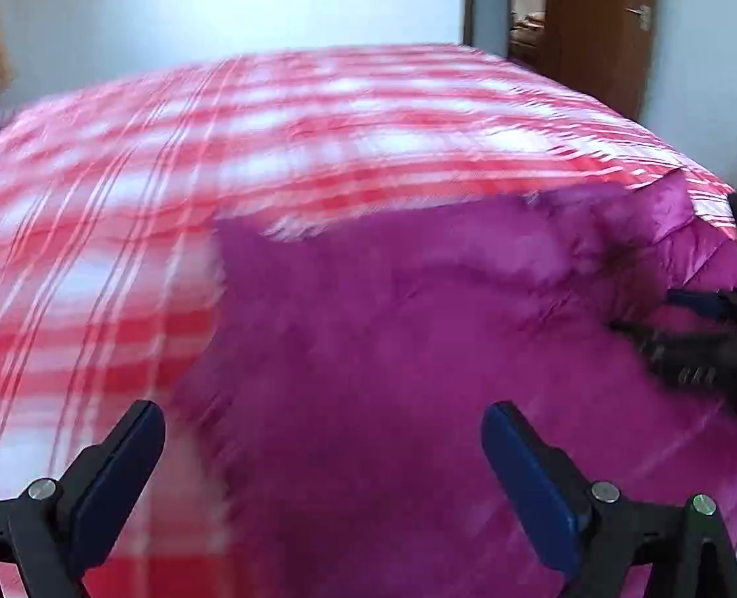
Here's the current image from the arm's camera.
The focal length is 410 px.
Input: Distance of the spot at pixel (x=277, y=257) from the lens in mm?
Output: 243 mm
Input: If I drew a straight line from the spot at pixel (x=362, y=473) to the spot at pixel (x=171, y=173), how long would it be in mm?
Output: 391 mm
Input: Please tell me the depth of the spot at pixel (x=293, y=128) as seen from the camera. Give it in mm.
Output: 488 mm
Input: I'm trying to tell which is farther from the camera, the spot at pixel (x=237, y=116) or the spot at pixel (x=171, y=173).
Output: the spot at pixel (x=237, y=116)
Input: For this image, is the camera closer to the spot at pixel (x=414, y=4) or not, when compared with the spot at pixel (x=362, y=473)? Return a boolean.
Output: false
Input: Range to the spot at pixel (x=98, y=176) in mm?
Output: 396 mm
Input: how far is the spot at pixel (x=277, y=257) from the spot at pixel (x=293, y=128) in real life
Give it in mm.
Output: 317 mm
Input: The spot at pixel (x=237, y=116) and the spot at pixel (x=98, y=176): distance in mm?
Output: 233 mm
